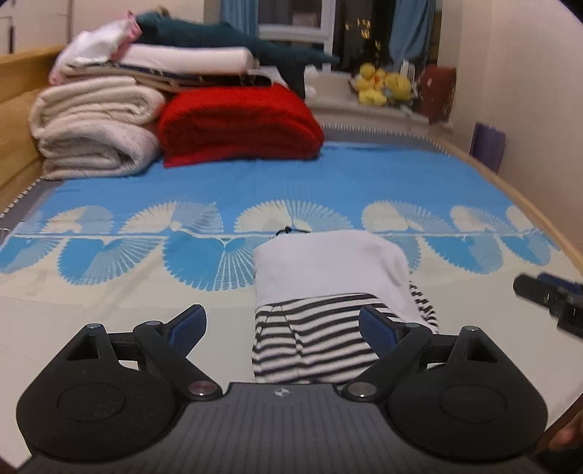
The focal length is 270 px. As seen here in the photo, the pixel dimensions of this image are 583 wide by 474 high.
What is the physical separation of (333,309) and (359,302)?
0.040 meters

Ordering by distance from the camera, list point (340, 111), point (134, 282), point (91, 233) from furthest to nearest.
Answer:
point (340, 111) → point (91, 233) → point (134, 282)

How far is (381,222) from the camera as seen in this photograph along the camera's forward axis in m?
0.667

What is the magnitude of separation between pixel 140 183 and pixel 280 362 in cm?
76.6

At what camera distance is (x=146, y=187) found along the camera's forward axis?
0.770m

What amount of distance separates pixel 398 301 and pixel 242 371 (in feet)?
0.815

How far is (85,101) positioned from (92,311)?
845 mm

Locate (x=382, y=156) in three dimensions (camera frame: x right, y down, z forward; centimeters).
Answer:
(41.4, -36.8, 107.1)

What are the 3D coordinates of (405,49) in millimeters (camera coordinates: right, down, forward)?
(902, -1461, 1510)

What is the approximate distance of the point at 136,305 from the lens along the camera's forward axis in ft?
1.372

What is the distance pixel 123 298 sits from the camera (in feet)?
1.399

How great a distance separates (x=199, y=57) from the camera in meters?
0.776

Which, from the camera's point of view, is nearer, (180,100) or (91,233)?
(91,233)

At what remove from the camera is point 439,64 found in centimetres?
133.5

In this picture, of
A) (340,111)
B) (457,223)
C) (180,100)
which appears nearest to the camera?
(457,223)

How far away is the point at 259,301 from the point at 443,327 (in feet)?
1.067

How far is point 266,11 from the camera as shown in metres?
1.650

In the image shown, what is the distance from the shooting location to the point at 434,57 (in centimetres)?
145.8

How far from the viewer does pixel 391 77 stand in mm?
1327

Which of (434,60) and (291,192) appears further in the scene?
(434,60)

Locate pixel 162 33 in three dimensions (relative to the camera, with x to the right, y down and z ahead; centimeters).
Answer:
(-49.6, -83.9, 75.5)
